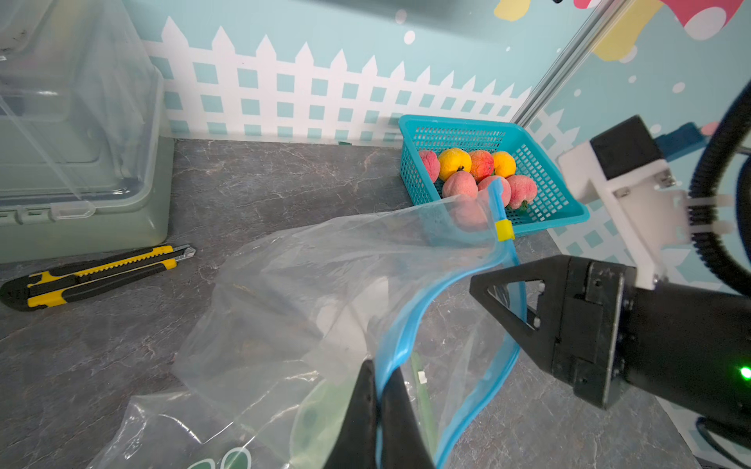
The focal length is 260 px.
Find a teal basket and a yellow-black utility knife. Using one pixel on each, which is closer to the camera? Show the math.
Teal basket: pixel (436, 134), depth: about 55.0 cm
Yellow-black utility knife: pixel (71, 282), depth: about 28.4 cm
Depths: 28.4 < 55.0
Closer to the camera: yellow-black utility knife
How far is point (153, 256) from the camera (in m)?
0.326
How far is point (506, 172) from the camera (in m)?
0.612
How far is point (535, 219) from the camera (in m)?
0.611
